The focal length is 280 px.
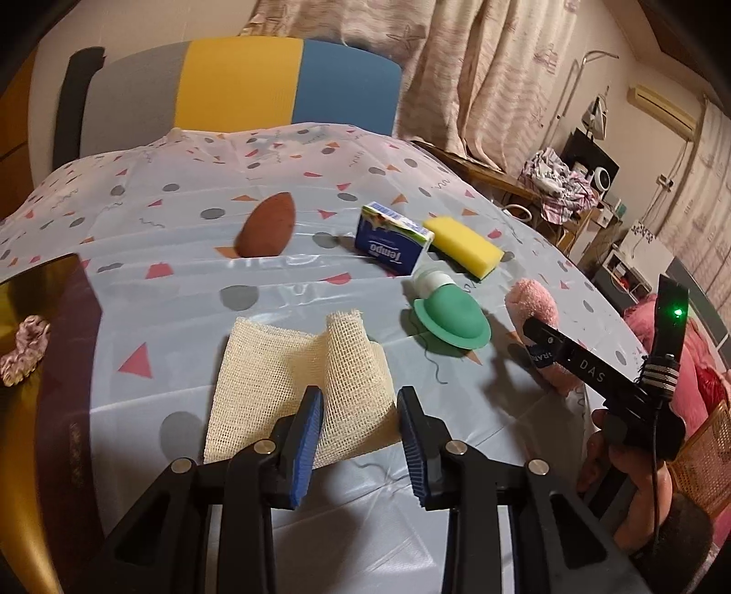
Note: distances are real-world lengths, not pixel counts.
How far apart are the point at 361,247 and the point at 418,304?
0.10 metres

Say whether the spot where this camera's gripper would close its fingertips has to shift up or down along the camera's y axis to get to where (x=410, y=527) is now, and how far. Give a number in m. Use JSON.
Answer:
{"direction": "down", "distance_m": 0.076}

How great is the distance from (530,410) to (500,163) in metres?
1.39

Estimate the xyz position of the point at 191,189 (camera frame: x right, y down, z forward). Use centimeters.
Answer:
(-26.5, -20.5, 35.2)

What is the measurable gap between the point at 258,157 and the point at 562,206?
1602 millimetres

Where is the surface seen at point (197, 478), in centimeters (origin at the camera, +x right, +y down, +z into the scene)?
(-4.6, 4.5, 6.0)

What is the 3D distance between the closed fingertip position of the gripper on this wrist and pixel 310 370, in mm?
34

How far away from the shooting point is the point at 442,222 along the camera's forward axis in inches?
13.53

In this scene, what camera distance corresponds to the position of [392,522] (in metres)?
0.12

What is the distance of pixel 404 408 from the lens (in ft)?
0.33

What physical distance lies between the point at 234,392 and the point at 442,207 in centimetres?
45.5

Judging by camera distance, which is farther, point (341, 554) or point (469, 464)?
point (341, 554)

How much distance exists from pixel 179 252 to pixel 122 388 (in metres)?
0.14

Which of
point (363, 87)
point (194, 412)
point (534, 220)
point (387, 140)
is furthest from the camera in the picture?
point (534, 220)

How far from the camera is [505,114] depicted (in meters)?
0.93

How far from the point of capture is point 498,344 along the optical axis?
0.818 feet

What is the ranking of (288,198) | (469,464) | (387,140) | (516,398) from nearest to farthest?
(469,464) → (516,398) → (288,198) → (387,140)

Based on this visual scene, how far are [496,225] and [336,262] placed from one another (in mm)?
358

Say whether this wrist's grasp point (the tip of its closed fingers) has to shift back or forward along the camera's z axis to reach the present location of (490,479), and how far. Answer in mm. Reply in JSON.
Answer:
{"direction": "back", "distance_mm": 72}

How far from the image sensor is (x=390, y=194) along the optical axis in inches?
15.59

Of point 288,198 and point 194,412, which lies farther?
point 288,198

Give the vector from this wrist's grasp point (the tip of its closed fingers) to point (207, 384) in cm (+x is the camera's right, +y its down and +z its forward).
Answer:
(-9.0, 0.4, 1.7)

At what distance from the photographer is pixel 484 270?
1.004 feet

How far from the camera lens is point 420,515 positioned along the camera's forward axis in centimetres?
12.5

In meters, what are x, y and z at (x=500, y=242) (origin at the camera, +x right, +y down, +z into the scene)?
(0.237, -0.129, 0.415)

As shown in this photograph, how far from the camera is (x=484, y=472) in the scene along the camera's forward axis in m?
0.06
